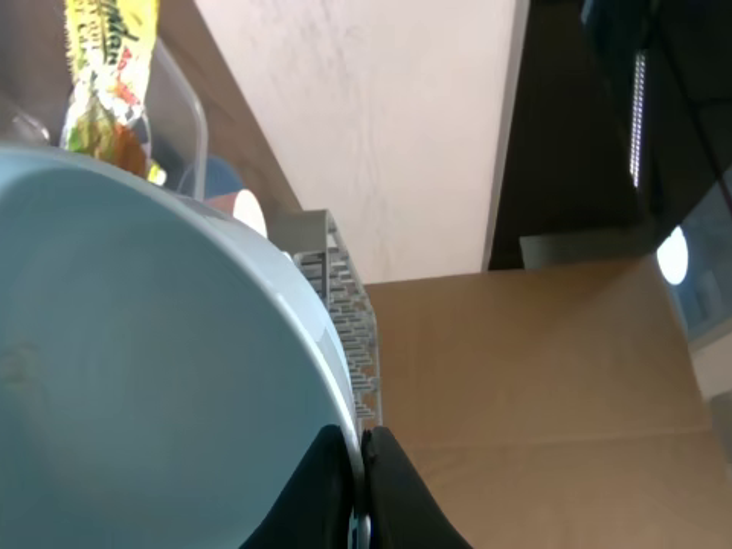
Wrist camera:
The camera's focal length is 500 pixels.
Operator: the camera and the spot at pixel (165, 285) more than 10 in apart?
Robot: no
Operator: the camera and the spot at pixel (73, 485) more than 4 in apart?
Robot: yes
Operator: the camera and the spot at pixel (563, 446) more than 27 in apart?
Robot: yes
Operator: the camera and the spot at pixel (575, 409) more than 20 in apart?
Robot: yes
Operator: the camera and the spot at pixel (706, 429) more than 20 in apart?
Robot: yes
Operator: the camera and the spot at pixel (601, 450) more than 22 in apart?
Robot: yes
